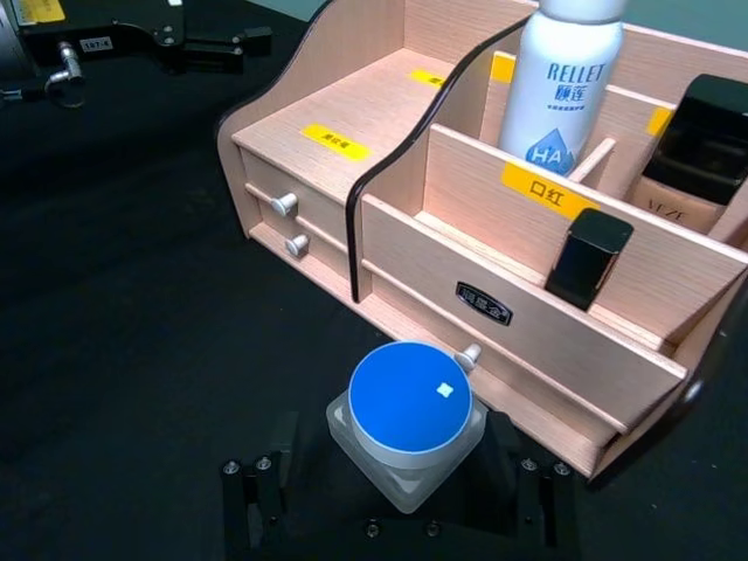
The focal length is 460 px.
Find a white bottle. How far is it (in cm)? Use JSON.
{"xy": [573, 37], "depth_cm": 19.2}
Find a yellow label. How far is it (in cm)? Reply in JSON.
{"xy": [333, 140], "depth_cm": 28.3}
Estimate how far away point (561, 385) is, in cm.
21.3
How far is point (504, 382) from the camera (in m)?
0.256
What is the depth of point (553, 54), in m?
0.197
